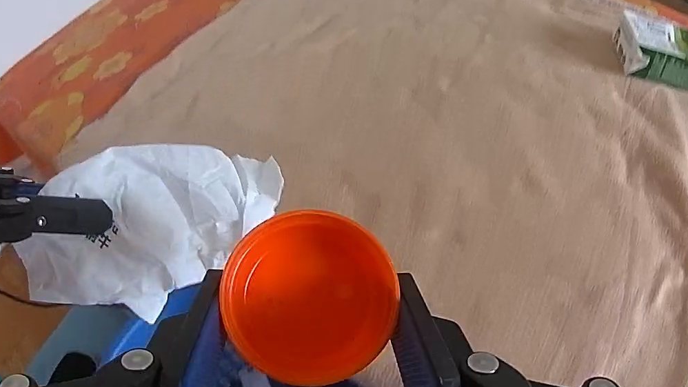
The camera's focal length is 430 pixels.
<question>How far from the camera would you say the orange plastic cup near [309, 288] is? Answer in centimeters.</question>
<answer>11.1 centimeters</answer>
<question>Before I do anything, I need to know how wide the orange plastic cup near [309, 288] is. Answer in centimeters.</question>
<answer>4.6 centimeters</answer>
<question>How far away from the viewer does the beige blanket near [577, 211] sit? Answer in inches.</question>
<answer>10.0 inches</answer>
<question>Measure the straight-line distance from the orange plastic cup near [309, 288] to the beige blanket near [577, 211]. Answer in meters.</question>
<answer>0.237 meters</answer>
